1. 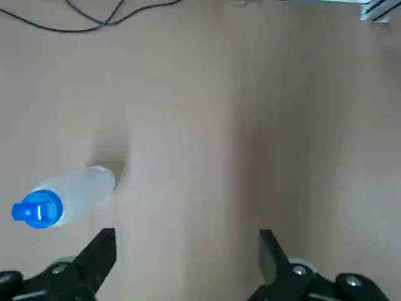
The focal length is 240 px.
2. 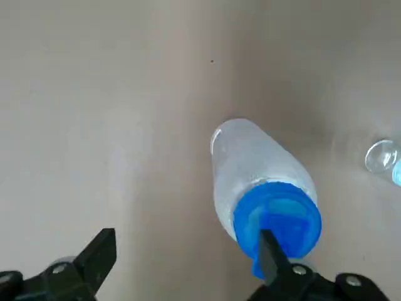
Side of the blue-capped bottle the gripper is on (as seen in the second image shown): left
